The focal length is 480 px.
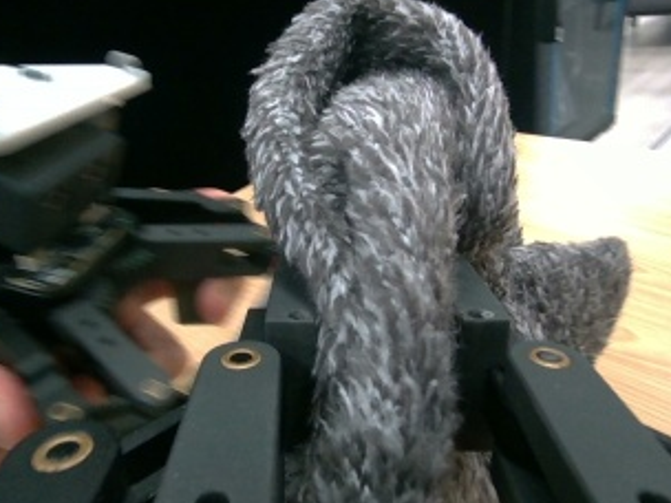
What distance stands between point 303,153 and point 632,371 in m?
0.250

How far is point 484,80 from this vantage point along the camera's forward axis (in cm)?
9.3

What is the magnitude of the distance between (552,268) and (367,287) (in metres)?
0.089

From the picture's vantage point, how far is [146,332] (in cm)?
20.9

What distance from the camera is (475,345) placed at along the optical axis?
0.250ft

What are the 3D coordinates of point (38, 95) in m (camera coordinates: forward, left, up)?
(0.139, 0.088, 0.046)

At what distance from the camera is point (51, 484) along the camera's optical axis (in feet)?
0.168

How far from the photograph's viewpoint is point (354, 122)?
0.085m

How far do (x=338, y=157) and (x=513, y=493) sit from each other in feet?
0.190

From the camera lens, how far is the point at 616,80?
175.4cm

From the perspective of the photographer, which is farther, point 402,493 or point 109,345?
point 109,345

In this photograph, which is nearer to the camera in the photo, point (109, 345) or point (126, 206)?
point (109, 345)

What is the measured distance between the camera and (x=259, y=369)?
6.8cm

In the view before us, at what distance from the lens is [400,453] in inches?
2.60

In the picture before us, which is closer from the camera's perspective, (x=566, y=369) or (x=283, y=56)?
(x=566, y=369)

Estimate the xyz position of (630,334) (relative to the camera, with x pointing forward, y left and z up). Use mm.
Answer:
(277, -169, -48)

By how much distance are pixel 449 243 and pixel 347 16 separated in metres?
0.050

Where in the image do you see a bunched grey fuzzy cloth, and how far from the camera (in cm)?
[380,210], 7.7 cm
